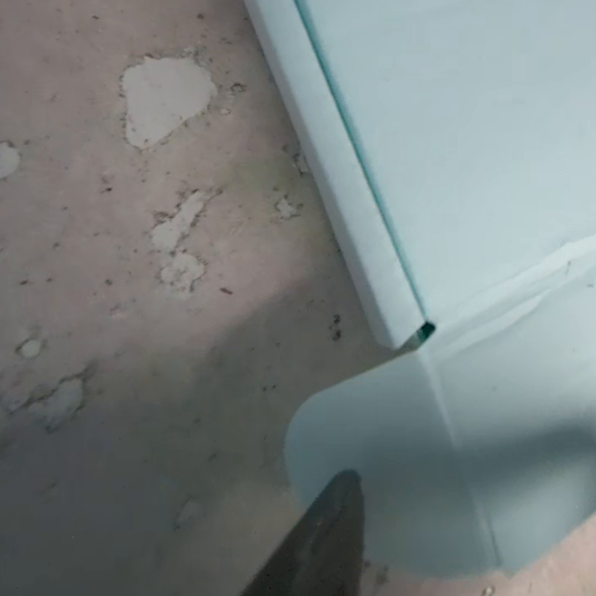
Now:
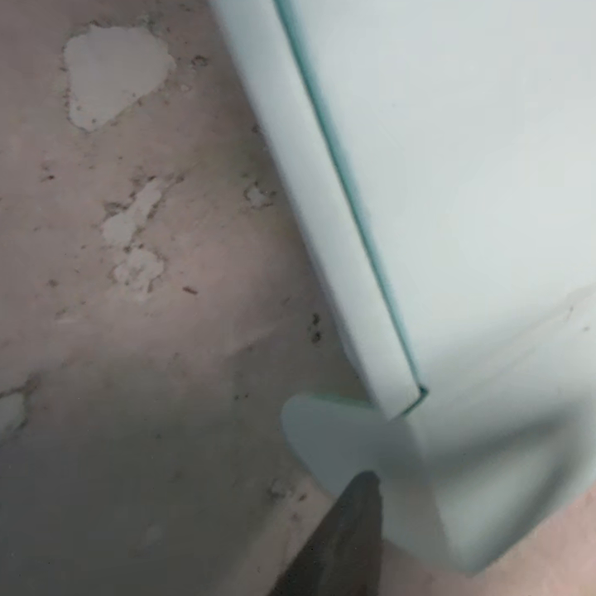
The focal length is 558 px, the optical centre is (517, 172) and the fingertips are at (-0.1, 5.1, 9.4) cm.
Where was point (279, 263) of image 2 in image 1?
[305, 268]
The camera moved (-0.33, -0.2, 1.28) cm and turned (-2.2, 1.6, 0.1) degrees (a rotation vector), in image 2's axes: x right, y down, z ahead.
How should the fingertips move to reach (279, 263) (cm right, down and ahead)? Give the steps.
In image 1: (305, 268)
Lens distortion: small, but non-square pixels can throw off triangulation
Estimated depth ≈ 11.9 cm
Right of the camera = (x − centre x) × depth ÷ focal length = (279 − 517) × 11.9 ÷ 558 = -5.1 cm
Down from the camera = (y − centre y) × depth ÷ focal length = (263 − 172) × 11.9 ÷ 558 = 1.9 cm
From the fingertips = (right, down, depth) − fingertips = (-5.1, 1.9, 11.9) − (-0.1, 5.1, 9.4) = (-5.0, -3.2, 2.5) cm
Is that point where the fingertips would close? no
